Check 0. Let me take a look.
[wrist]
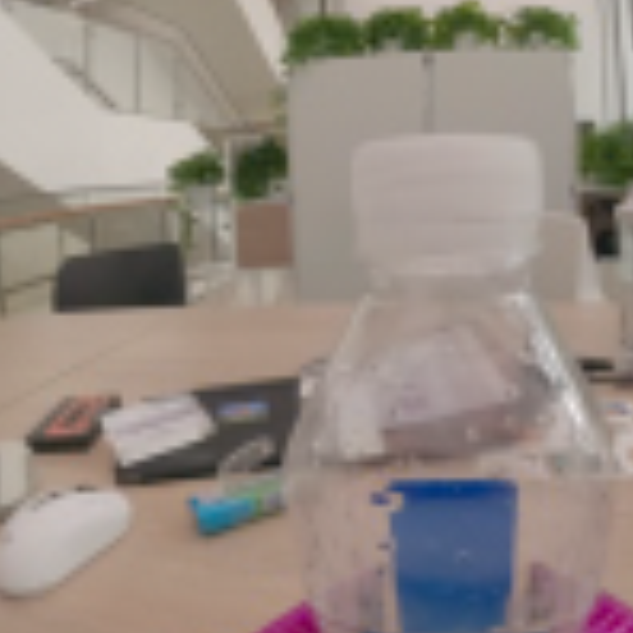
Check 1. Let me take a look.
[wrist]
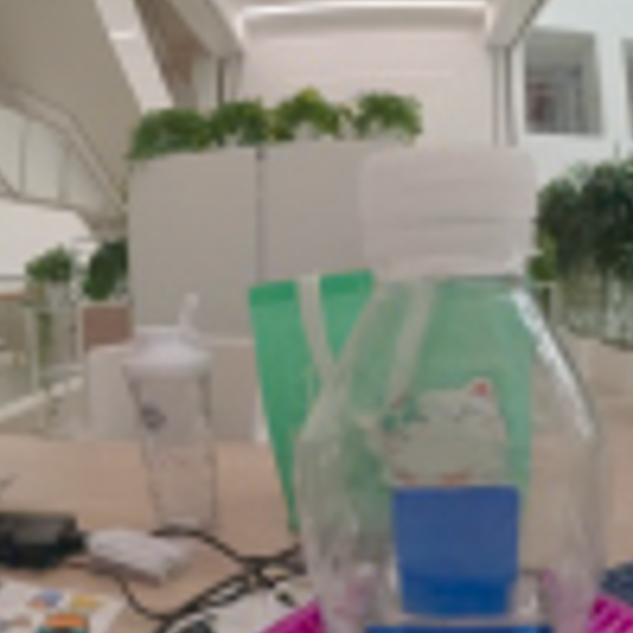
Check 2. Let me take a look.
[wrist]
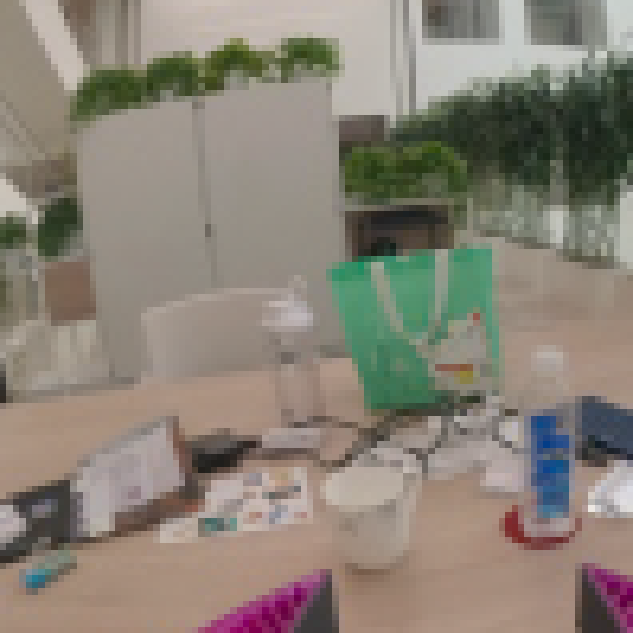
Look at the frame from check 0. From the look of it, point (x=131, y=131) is 463.2 centimeters from the camera.
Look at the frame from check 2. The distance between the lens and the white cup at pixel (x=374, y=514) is 52.5 centimeters.
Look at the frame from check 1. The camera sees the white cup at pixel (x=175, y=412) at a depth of 54.1 centimeters.
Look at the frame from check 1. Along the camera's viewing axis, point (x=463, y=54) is 787.7 centimeters out.
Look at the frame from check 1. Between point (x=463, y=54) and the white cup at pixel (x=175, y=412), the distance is 876.2 centimeters.
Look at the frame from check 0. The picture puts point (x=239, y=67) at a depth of 678.4 centimeters.
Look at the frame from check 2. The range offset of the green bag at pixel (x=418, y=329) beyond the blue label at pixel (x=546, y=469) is 40.0 centimeters.
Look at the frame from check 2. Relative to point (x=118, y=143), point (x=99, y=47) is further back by 444.8 centimeters.
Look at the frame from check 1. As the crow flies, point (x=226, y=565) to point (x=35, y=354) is 349.5 centimeters.
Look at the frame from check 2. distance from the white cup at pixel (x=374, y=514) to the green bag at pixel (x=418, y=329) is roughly 44.2 centimeters
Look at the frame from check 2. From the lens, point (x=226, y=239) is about 320.3 centimeters away.
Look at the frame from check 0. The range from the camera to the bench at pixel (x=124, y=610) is 26.9 centimeters.
